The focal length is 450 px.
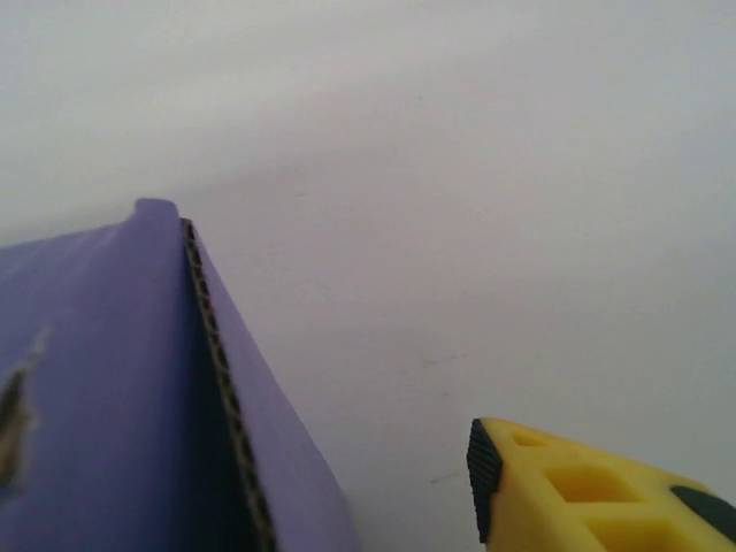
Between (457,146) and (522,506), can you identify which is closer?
(522,506)

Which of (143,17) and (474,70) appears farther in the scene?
(143,17)

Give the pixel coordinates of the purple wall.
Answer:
(138, 403)

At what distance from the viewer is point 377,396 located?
136 millimetres

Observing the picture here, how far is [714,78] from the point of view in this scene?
17.9 cm

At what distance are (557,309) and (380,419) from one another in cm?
6.6

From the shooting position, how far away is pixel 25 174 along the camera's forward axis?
0.596ft

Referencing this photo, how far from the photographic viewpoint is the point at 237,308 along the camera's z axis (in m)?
0.15

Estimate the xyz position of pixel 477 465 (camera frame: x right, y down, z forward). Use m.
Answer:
(0.021, 0.038, 0.089)

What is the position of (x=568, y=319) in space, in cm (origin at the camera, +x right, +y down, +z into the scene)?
(6.3, 1.4, 14.1)

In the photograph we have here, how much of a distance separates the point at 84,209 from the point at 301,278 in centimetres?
9.3

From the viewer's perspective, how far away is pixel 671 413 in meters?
0.13

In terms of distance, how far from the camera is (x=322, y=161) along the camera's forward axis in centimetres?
17.4

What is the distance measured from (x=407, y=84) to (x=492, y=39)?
4.5 centimetres

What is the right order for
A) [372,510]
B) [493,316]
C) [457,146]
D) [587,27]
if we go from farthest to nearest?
1. [587,27]
2. [457,146]
3. [493,316]
4. [372,510]

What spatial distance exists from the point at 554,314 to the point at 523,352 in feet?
0.05

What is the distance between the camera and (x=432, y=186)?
166mm

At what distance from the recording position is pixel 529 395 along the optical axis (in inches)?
5.22
